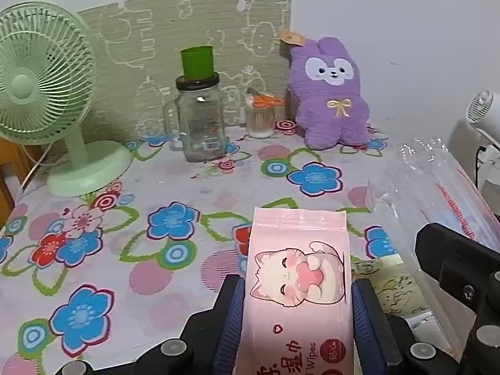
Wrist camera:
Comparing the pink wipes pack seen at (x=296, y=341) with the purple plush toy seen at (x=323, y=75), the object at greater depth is the purple plush toy.
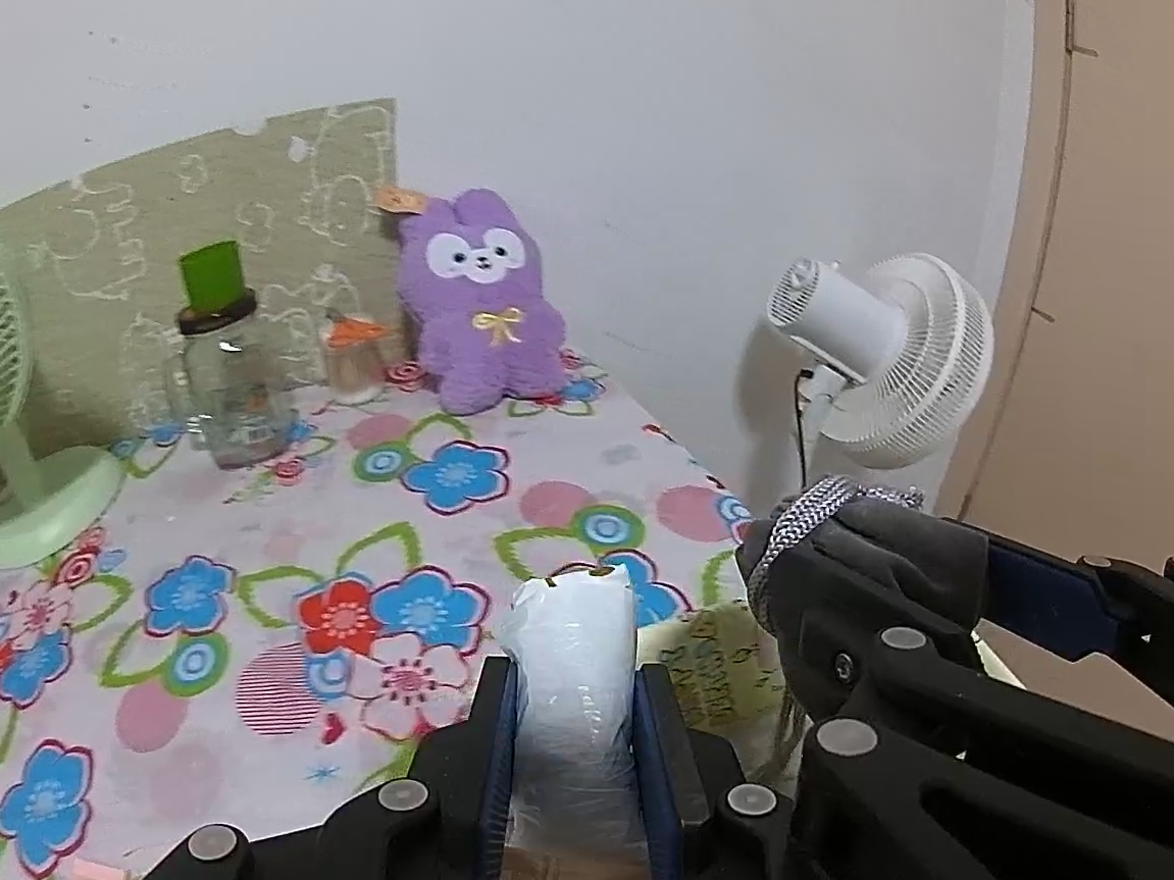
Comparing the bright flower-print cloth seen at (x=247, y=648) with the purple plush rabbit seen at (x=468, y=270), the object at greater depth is the purple plush rabbit.
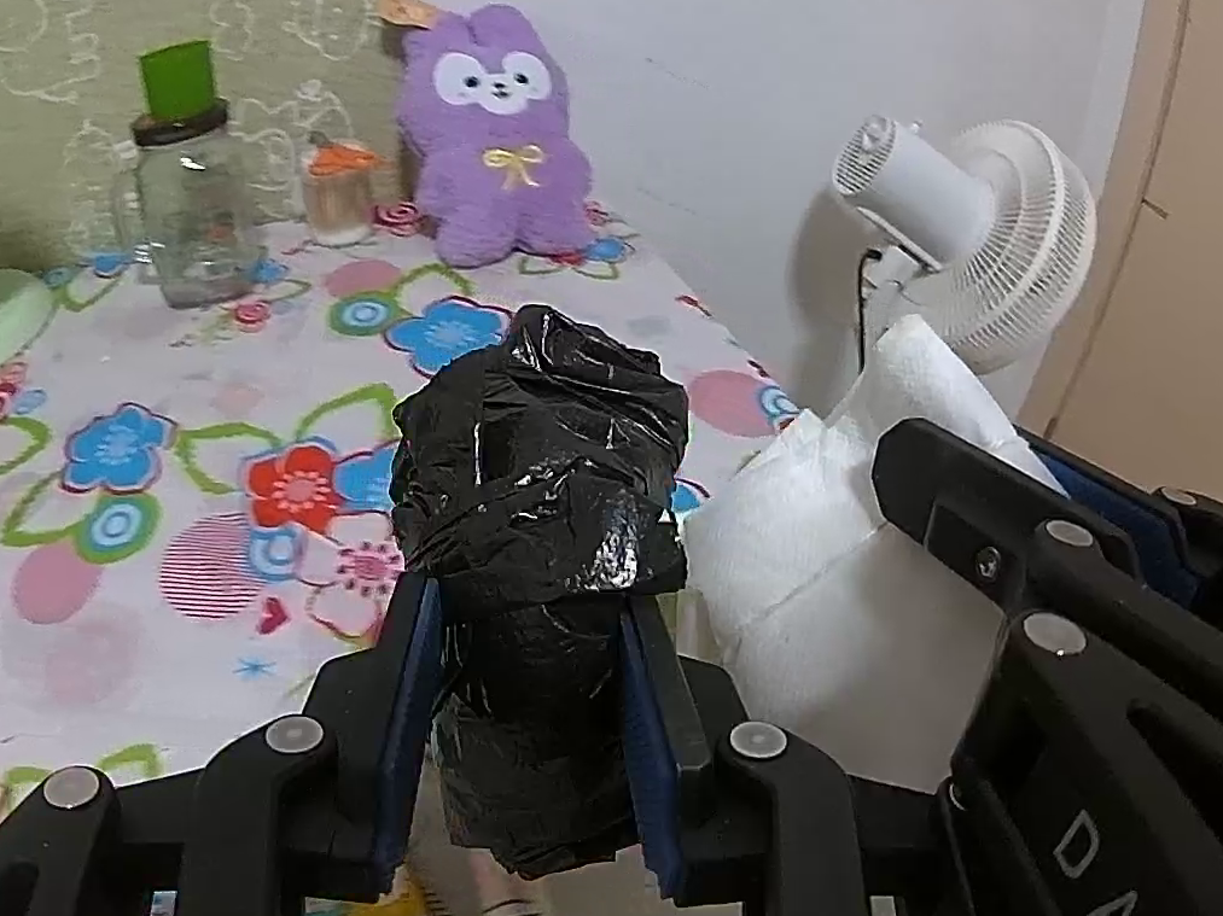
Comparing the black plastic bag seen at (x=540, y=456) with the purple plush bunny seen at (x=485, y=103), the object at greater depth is the purple plush bunny.
